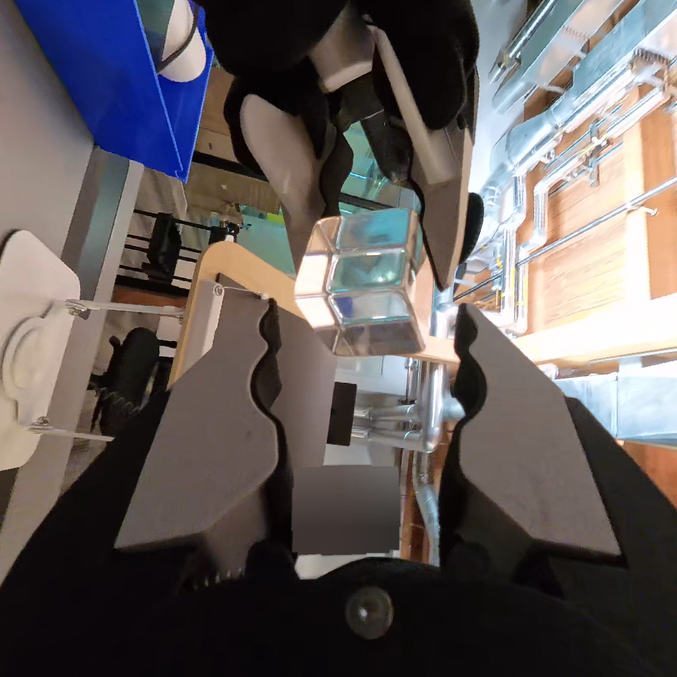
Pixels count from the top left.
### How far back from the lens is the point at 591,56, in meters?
The camera is 2.643 meters from the point at 591,56.

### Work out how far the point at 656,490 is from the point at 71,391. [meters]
I get 0.655 meters.

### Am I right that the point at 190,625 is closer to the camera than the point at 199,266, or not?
yes

